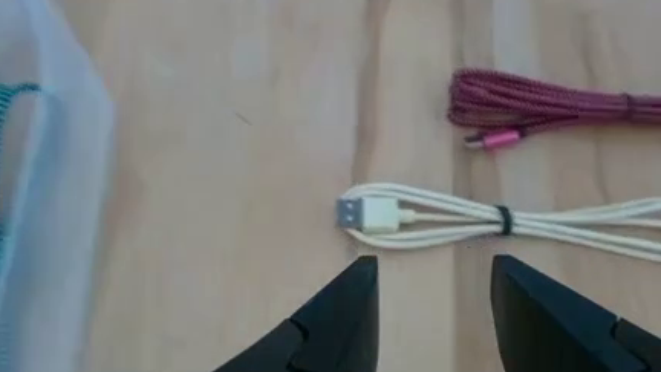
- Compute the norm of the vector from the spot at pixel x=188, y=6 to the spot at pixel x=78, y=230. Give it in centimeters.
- 13.3 cm
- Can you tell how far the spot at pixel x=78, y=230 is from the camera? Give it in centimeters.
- 23.3 cm
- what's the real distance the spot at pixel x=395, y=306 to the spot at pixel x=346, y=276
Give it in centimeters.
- 12.0 cm
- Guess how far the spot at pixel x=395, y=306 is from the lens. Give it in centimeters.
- 20.7 cm
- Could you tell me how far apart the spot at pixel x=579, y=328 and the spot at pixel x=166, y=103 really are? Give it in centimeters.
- 23.1 cm
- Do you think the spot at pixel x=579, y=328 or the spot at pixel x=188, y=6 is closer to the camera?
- the spot at pixel x=579, y=328
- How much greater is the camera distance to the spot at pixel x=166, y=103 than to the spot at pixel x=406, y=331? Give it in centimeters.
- 5.5 cm
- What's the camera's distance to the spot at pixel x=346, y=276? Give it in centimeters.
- 9.5 cm
